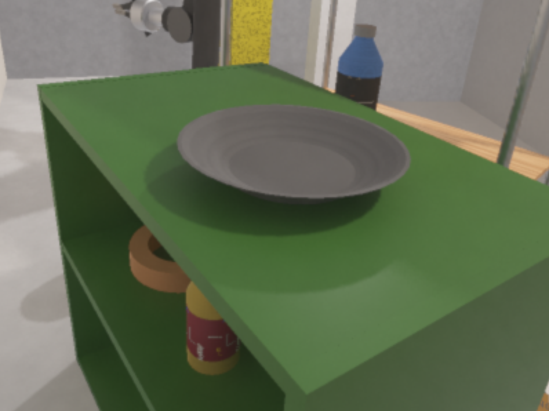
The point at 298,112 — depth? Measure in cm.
Approximately 43.2 centimeters
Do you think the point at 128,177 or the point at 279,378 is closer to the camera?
The point at 279,378
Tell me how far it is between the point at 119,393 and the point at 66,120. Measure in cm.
Approximately 36.4 centimeters
